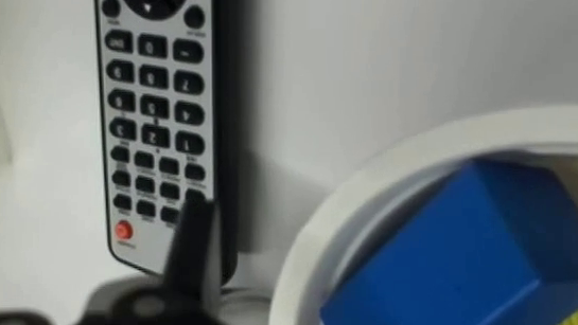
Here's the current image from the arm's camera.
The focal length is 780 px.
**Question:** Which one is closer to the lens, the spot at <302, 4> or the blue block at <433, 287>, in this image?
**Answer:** blue block at <433, 287>

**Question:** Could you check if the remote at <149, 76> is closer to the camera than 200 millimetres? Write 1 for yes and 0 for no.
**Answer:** 0

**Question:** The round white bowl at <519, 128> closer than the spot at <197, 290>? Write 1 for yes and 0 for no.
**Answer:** 0

